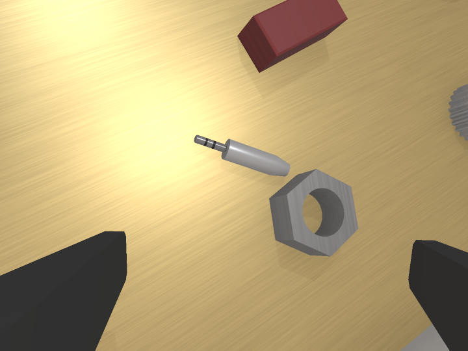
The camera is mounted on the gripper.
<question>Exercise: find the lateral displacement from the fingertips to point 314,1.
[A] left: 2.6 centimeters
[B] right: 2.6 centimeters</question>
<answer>B</answer>
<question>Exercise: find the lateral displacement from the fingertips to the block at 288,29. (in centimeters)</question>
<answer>Right: 1.4 centimeters</answer>
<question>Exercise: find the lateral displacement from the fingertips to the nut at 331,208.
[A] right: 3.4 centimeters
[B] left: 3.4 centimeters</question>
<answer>A</answer>
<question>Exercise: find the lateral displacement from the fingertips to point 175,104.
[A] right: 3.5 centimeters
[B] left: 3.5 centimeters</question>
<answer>B</answer>
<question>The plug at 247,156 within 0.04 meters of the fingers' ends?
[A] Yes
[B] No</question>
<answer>B</answer>
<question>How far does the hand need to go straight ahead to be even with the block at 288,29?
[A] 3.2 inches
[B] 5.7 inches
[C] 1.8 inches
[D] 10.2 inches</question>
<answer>A</answer>
